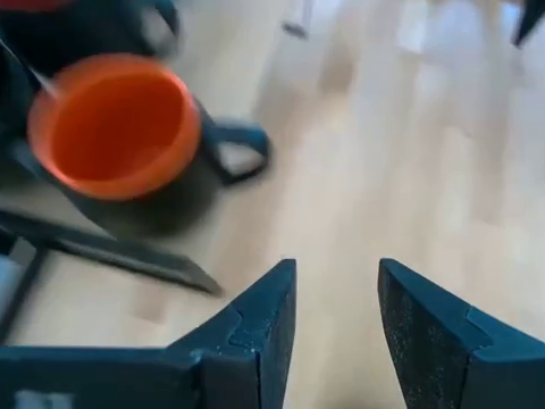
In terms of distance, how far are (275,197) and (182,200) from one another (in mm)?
239

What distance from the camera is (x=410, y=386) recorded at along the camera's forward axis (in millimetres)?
78

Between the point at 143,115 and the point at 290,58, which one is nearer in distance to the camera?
the point at 143,115

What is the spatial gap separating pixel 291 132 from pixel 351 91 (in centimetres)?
11.1

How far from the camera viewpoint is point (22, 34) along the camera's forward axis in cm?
27.2

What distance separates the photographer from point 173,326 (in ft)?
1.35

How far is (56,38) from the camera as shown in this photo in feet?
0.90

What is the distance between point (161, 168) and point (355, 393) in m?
0.33

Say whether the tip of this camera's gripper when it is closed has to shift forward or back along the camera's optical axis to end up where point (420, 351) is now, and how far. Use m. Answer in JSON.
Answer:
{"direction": "back", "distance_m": 0.034}

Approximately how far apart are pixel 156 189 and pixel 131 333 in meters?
0.26

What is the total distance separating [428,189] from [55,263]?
1.514 feet

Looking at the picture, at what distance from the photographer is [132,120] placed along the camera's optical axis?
0.24 m

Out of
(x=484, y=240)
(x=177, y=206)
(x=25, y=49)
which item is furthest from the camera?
(x=484, y=240)

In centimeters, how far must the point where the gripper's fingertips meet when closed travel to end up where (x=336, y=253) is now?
34.1

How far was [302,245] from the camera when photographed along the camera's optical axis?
17.49 inches

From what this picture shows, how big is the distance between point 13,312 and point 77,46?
0.30 metres

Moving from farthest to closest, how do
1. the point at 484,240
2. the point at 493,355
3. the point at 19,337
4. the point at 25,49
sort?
the point at 484,240 → the point at 19,337 → the point at 25,49 → the point at 493,355

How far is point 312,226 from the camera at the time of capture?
1.485 ft

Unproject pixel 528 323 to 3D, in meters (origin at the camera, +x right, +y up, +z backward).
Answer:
(0.308, -0.143, -0.414)

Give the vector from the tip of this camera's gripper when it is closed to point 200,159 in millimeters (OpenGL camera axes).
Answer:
(-62, 47, -118)

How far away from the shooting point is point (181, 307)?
0.42m

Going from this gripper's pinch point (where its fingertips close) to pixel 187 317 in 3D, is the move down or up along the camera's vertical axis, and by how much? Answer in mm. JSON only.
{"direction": "down", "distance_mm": 105}

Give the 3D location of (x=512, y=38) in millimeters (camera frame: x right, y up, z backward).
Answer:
(387, 269, -561)

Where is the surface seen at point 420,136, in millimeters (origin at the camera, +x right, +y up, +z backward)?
(207, 94, -497)

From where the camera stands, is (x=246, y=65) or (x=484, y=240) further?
(x=246, y=65)

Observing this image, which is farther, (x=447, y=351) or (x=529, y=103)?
(x=529, y=103)

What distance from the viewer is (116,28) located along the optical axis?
0.29 metres
